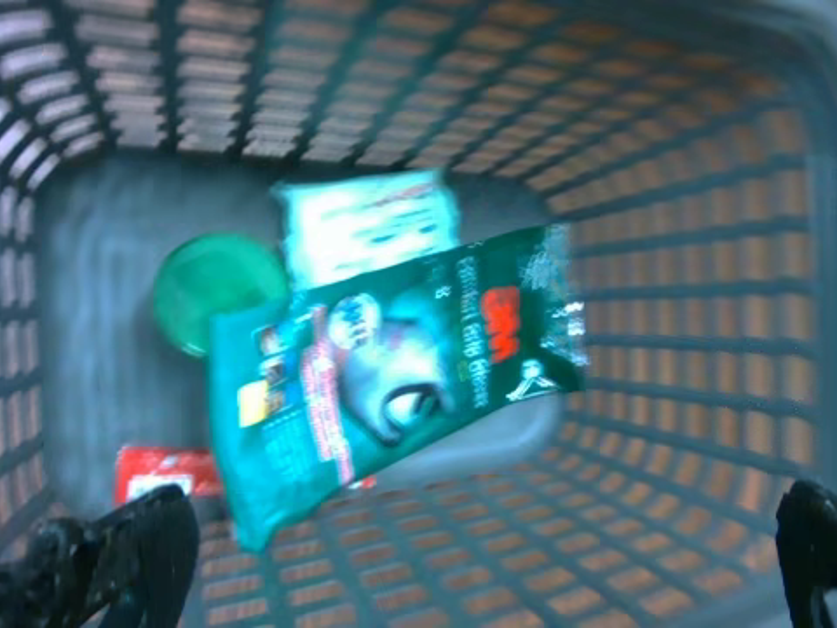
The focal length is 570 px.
hmm, the teal packet at pixel (x=358, y=368)... left of my hand or right? Answer: left
is the red packet at pixel (x=152, y=468) more right than the gripper fingers
Write 1 for yes and 0 for no. Answer: 0
Estimate how far from the lens the red packet at pixel (x=152, y=468) is. Use mm. A rough figure will do. Answer: 341mm
